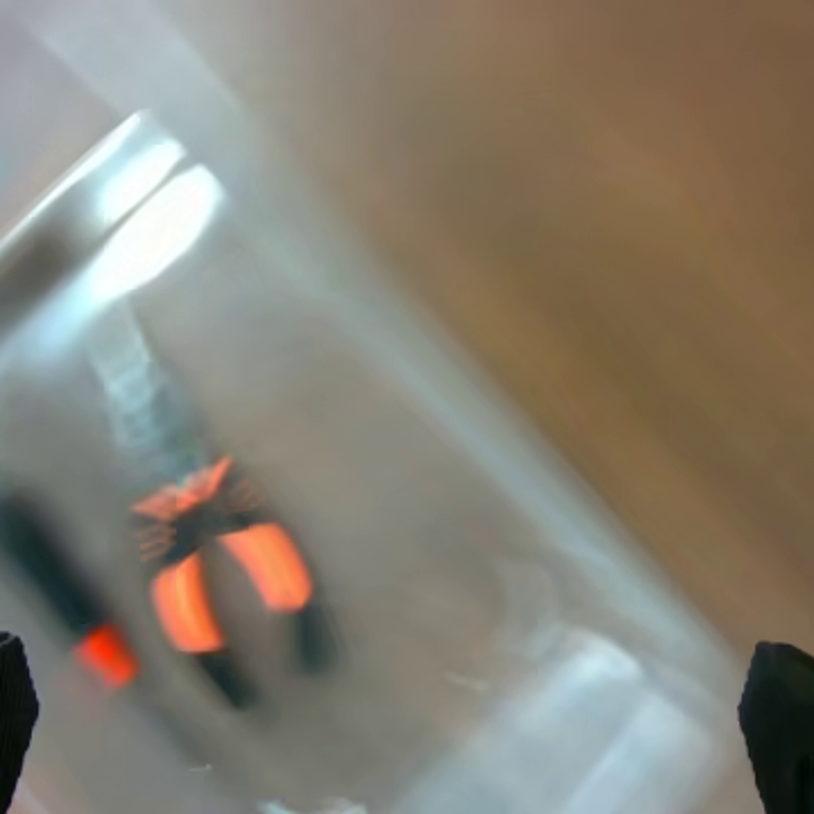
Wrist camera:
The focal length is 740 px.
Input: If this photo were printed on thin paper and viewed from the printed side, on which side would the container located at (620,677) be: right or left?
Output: right
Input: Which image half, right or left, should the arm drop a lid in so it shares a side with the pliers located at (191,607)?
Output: left
